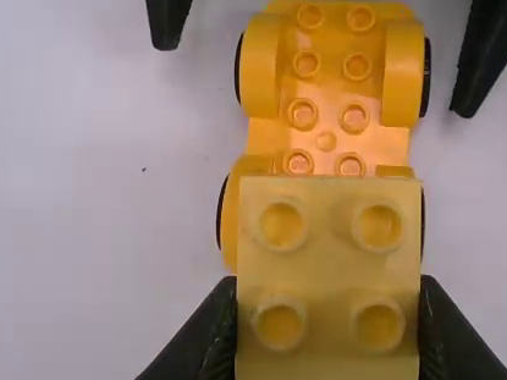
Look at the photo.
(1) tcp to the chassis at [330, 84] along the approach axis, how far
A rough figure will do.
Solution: The chassis at [330, 84] is 7 cm ahead.
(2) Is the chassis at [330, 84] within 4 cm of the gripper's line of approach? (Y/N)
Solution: Y.
